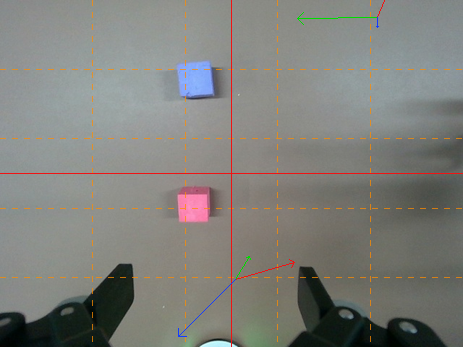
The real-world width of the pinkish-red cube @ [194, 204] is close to 6.6 cm.
